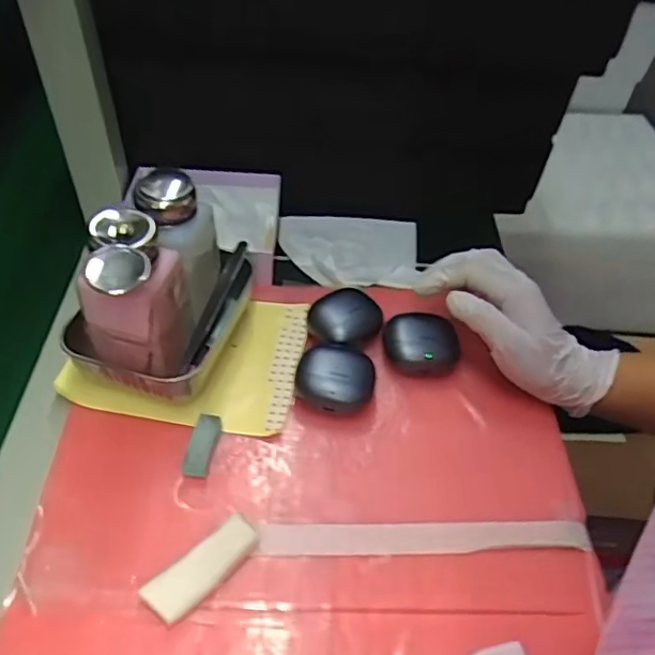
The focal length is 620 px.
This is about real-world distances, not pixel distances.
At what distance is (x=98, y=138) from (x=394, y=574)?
1.270 feet

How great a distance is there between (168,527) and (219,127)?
323 millimetres

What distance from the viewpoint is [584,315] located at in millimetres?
1120

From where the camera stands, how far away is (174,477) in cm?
40.1

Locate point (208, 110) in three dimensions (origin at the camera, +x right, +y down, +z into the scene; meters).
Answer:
(-0.097, -0.177, 0.502)

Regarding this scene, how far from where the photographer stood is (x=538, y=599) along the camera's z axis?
0.361 metres

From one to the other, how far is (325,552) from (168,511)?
0.102 m

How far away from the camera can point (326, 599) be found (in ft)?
1.156

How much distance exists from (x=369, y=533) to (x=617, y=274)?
87.1cm

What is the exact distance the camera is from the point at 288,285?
0.509 m

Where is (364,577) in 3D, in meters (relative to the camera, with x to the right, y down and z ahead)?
(0.022, 0.148, 0.363)

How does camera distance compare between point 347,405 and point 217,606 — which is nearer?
point 217,606

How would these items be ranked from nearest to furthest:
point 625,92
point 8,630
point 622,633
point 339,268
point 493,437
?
point 622,633 < point 8,630 < point 493,437 < point 339,268 < point 625,92

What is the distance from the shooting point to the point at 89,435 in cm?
41.5

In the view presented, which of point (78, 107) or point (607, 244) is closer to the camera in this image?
point (78, 107)

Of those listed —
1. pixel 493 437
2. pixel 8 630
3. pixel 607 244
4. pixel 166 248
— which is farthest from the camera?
pixel 607 244

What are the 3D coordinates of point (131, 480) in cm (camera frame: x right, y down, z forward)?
(-12.8, 9.9, 40.0)

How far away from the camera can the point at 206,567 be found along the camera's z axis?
1.154 ft

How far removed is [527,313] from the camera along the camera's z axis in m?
0.424

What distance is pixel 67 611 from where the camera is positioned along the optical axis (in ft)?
1.105

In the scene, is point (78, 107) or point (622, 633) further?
point (78, 107)

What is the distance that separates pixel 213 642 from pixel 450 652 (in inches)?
5.12
